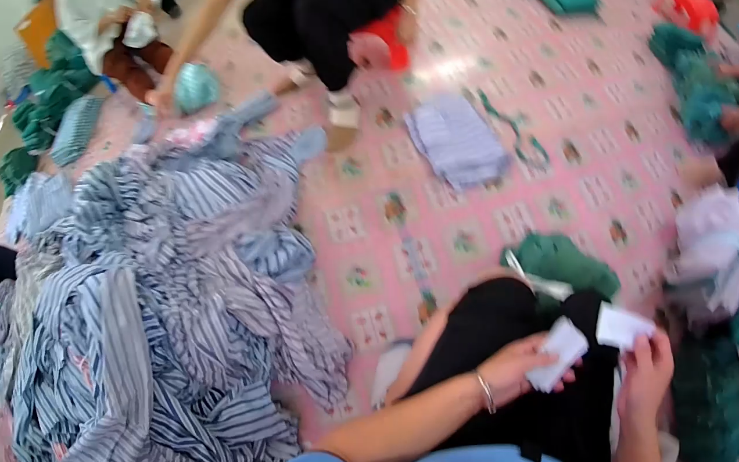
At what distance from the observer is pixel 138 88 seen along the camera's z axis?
1268mm

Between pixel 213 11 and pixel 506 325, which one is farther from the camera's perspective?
pixel 213 11

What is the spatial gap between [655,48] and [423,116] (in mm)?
1193

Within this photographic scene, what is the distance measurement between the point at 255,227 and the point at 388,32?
2.470ft

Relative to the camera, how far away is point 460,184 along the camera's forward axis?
0.97 meters

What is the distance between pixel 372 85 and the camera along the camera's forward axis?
122.9 cm

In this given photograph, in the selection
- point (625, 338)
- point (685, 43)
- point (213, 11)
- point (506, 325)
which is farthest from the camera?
point (685, 43)

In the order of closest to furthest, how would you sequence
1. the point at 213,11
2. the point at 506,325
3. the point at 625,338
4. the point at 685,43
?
1. the point at 625,338
2. the point at 506,325
3. the point at 213,11
4. the point at 685,43

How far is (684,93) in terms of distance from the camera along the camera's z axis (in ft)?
3.02

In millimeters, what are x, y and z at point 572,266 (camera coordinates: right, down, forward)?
(396, 81, 621)

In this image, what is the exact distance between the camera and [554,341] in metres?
0.40

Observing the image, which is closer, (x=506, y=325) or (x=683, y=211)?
(x=506, y=325)

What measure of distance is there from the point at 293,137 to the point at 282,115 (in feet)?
0.44

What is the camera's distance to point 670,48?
99.4cm

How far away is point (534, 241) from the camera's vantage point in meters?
0.72

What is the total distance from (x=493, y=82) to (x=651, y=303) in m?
0.93

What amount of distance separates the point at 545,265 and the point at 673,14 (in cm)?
202.8

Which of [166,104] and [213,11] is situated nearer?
[213,11]

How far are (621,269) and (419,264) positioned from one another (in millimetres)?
579

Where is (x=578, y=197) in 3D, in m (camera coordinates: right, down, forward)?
(0.617, -0.085, 0.927)

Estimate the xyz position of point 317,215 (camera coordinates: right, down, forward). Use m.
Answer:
(-0.150, -0.042, 1.033)

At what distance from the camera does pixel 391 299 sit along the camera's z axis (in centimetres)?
90.5

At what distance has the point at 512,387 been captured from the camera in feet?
1.36
